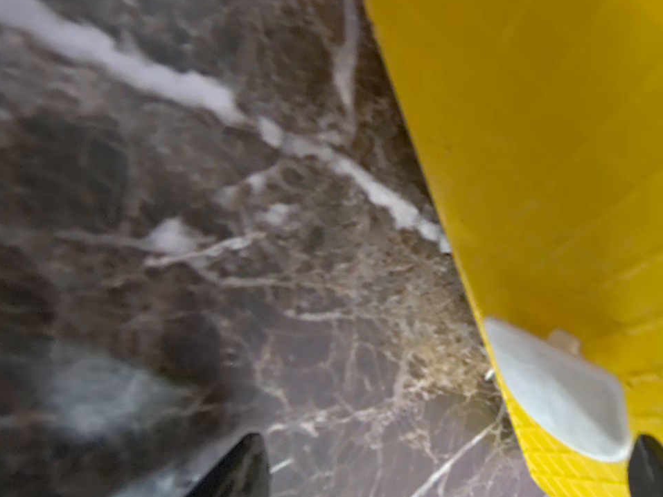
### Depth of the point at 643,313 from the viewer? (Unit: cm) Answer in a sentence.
The distance from the camera to the point at 643,313 is 7.2 cm.

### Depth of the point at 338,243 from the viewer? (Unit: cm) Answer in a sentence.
The distance from the camera to the point at 338,243 is 11.2 cm.

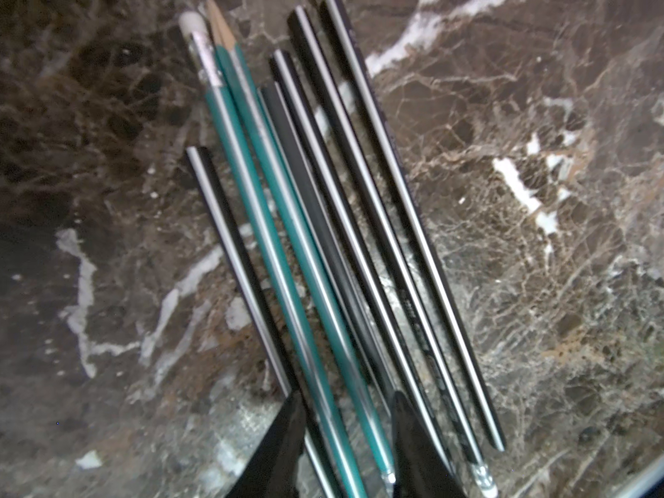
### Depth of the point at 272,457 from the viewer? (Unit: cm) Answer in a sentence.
The distance from the camera to the point at 272,457 is 6.7 cm.

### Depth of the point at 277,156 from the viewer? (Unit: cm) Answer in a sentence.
The distance from the camera to the point at 277,156 is 9.0 cm.

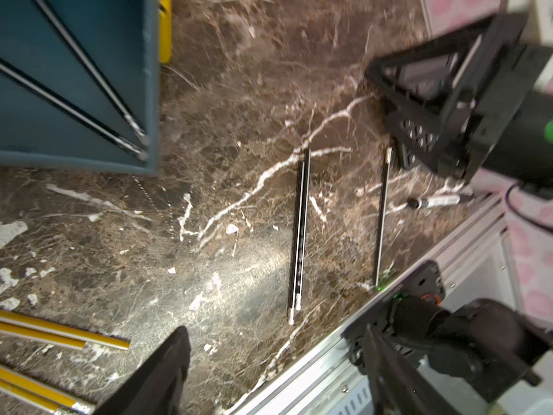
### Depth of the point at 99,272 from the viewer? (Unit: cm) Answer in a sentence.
The distance from the camera to the point at 99,272 is 21.6 cm.

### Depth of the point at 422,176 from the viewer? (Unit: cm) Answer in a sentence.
The distance from the camera to the point at 422,176 is 37.5 cm.

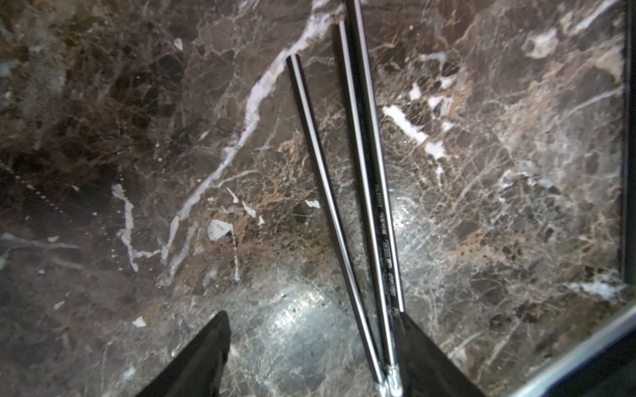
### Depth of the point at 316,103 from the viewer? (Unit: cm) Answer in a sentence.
The distance from the camera to the point at 316,103 is 11.3 cm.

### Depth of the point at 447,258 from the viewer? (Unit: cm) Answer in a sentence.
The distance from the camera to the point at 447,258 is 12.3 cm.

